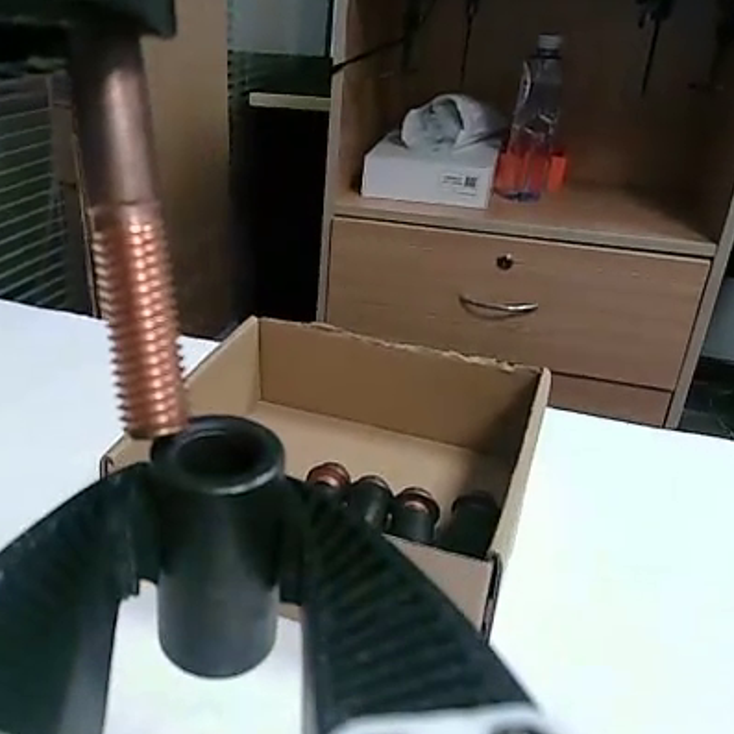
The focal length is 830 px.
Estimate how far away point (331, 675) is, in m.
0.088
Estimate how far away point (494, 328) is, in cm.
120.7
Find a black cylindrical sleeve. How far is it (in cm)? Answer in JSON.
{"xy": [219, 577], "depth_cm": 12.8}
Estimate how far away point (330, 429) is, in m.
0.439
